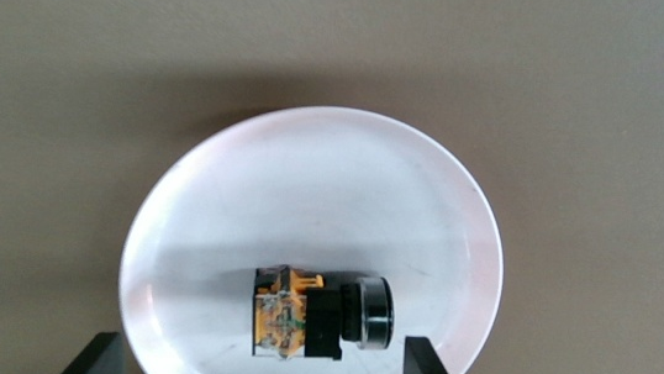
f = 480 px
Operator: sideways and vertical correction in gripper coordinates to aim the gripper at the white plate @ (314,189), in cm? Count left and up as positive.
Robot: (-1.8, 4.5)
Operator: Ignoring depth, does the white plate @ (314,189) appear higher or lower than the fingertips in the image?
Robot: higher
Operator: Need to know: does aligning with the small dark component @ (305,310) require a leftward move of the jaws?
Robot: no
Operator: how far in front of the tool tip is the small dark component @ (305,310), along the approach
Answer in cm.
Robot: 4.6
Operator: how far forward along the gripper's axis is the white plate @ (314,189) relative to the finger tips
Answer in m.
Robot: 0.067
